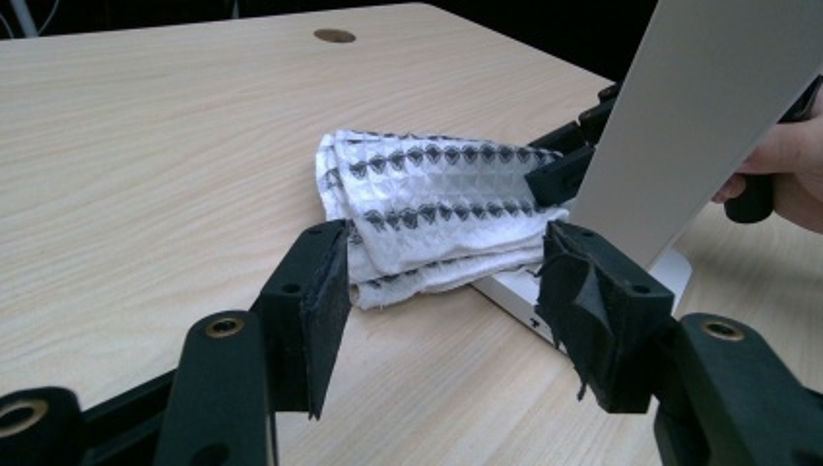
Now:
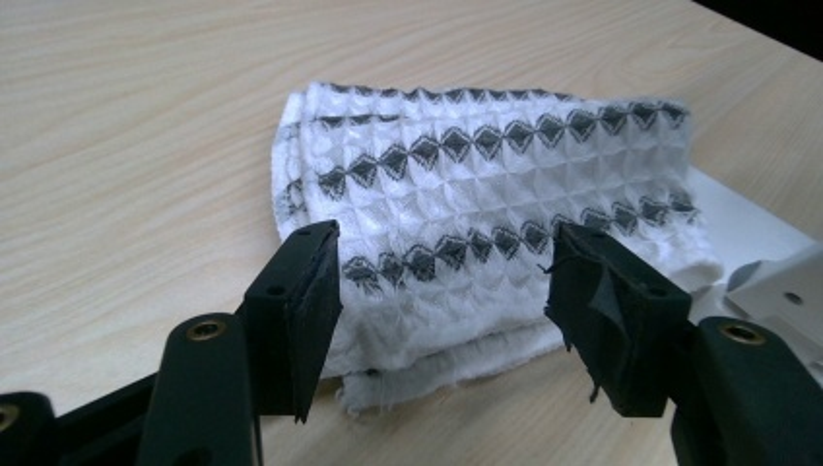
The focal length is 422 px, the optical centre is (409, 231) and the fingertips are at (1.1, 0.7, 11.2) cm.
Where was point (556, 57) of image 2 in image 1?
[473, 117]
